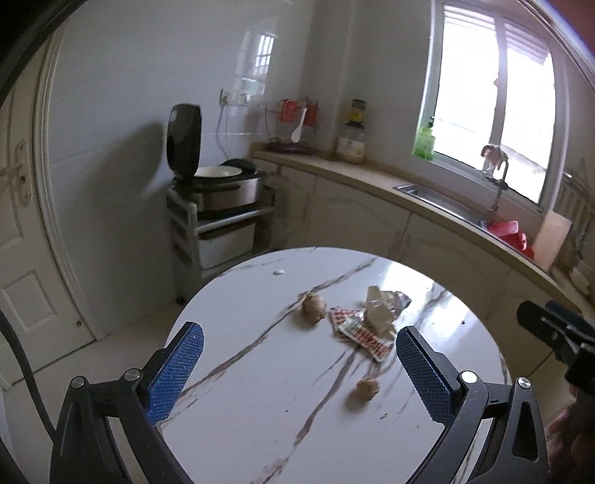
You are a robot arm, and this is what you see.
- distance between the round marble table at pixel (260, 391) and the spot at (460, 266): 85.6cm
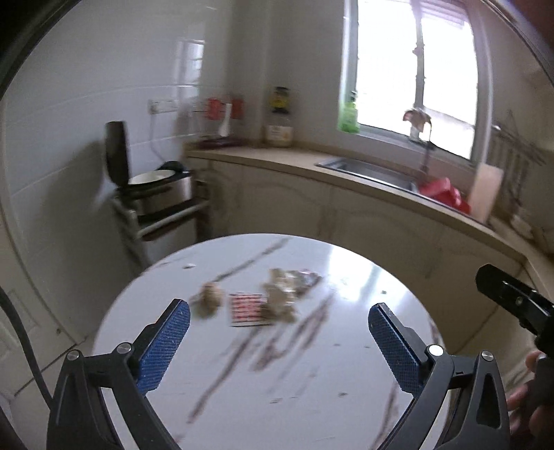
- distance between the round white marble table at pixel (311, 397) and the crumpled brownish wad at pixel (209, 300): 21.5cm
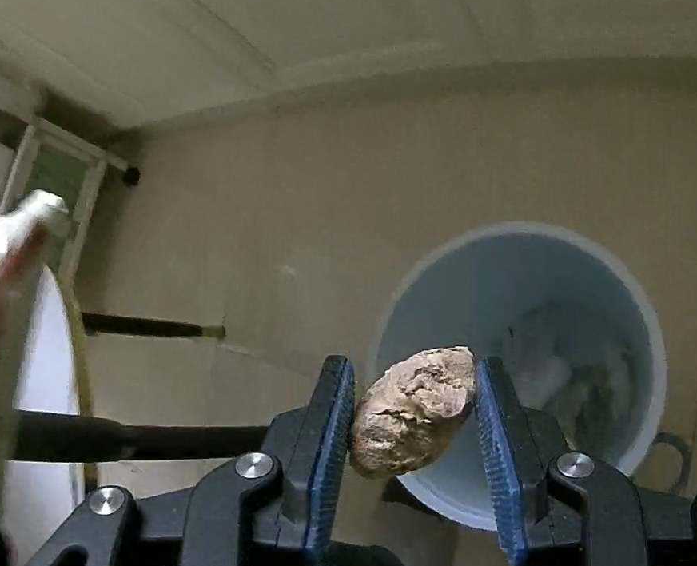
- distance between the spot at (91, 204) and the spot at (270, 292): 62.1cm
